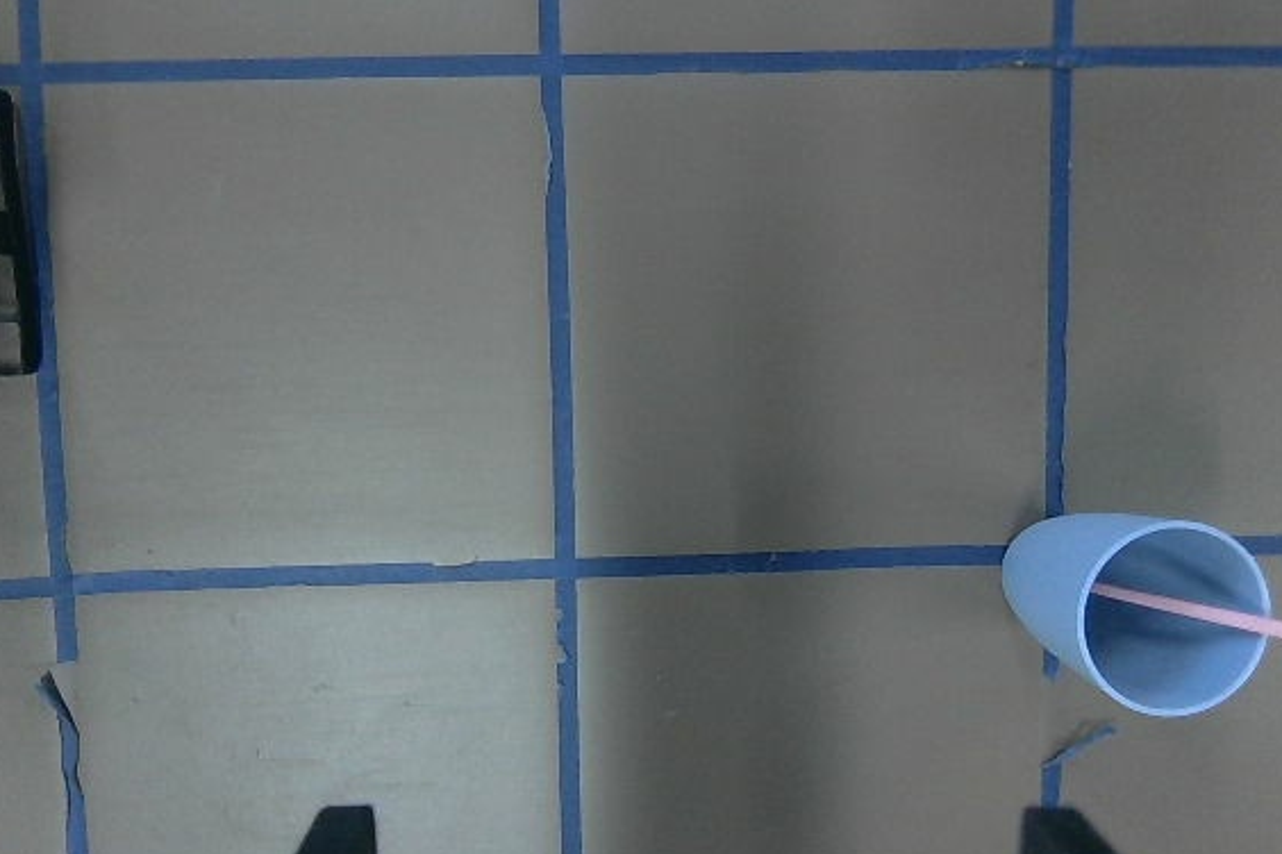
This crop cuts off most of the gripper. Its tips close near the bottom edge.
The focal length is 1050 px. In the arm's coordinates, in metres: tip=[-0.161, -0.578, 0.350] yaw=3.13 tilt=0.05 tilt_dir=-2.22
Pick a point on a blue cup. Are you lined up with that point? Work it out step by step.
Blue cup: pixel (1160, 664)
Spot straight below the gripper: (613, 524)
Gap right in the picture: about 0.237 m
Gap up in the picture: about -0.057 m
Picture right, in the arm's axes = (cos(yaw), sin(yaw)) = (cos(3.13), sin(3.13)) = (-1.000, 0.012)
Picture up, in the arm's axes = (-sin(yaw), cos(yaw)) = (-0.012, -1.000)
Move = gap right * picture right + gap up * picture up = 0.237 * (-1.000, 0.012) + (-0.057) * (-0.012, -1.000) = (-0.236, 0.060) m
New position = tip + move = (-0.161, -0.578) + (-0.236, 0.060) = (-0.397, -0.518) m
Distance to move = sqrt((-0.236)^2 + 0.060^2) = 0.244 m
Lined up (within 0.02 m)? 0.244 >= 0.02, so no
